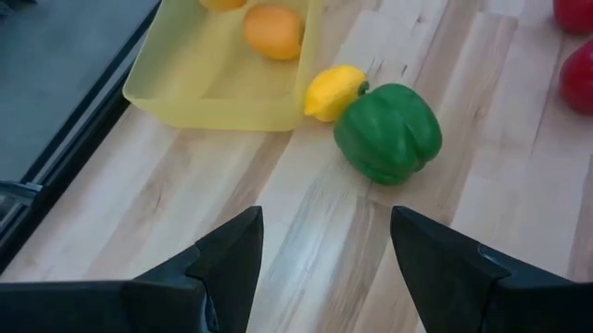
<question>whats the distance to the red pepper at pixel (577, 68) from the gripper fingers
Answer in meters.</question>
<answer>It measures 0.287 meters.</answer>
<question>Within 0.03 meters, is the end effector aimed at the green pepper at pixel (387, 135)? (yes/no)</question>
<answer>No.</answer>
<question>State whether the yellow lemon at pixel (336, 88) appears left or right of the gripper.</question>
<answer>right</answer>
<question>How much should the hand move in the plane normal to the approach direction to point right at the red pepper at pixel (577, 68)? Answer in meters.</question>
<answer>Go 0.225 meters right and 0.050 meters up.</answer>
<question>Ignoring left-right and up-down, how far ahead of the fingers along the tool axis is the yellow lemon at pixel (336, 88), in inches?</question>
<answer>Roughly 7.9 inches ahead of the tips.</answer>
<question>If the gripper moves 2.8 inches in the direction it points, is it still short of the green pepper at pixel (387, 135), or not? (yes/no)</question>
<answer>Yes.</answer>
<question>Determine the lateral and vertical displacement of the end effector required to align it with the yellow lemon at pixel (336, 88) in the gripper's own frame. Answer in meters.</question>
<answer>Go 0.025 meters right and 0.031 meters up.</answer>
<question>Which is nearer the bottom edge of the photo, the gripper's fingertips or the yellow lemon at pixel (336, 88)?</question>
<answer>The gripper's fingertips are closer to the bottom edge than the yellow lemon at pixel (336, 88).</answer>
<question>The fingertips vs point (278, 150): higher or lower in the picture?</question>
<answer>In the picture, the fingertips appear lower than point (278, 150).</answer>
